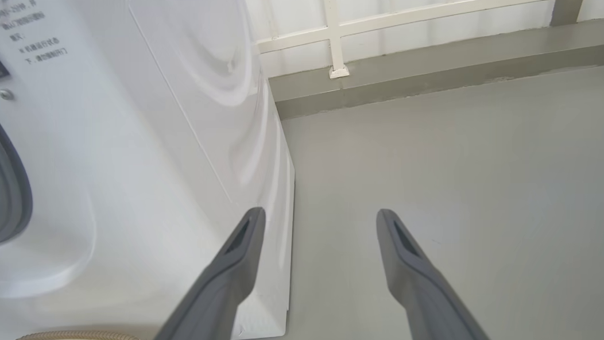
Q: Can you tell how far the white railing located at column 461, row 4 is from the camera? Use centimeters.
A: 84.8 centimeters or so.
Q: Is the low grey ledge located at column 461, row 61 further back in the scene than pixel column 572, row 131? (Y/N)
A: Y
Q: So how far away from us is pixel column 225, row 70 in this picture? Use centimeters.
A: Looks like 35.5 centimeters.
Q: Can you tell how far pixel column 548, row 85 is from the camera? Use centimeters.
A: 84.5 centimeters, roughly.
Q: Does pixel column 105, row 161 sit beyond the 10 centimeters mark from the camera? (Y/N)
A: Y
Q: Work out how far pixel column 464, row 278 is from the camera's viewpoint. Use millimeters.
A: It's 447 millimeters away.
